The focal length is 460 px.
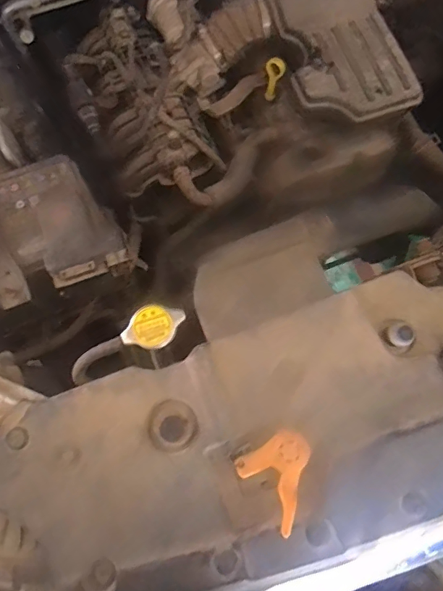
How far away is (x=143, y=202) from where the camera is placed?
2.537ft

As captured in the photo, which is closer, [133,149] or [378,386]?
[378,386]

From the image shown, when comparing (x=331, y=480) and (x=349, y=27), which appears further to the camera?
(x=349, y=27)

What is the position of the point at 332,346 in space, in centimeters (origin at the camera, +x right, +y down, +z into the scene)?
(10.5, 4.8, 43.4)

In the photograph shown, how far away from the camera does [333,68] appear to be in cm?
59.4

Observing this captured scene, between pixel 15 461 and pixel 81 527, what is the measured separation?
83mm

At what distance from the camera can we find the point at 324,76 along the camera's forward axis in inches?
23.34

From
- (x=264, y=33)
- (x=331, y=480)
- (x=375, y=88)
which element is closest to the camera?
(x=331, y=480)

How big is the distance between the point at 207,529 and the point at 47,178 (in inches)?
16.91

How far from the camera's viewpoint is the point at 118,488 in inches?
16.10

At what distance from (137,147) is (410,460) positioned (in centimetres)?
52.6

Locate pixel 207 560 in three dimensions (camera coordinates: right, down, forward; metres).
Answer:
(-0.011, 0.219, 0.385)

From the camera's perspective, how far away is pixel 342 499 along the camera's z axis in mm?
398

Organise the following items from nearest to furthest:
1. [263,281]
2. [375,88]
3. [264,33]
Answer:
[263,281]
[375,88]
[264,33]

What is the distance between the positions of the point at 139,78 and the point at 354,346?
482 millimetres

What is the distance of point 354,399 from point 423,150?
49.7 cm

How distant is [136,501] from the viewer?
1.331ft

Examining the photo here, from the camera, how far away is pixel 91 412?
42.4 cm

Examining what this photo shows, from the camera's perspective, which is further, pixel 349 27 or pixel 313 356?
pixel 349 27

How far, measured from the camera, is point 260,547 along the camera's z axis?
0.390m

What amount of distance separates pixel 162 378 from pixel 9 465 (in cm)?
15.1

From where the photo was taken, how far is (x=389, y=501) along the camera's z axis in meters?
0.390

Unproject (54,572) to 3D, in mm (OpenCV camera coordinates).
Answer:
(-139, 230, 392)
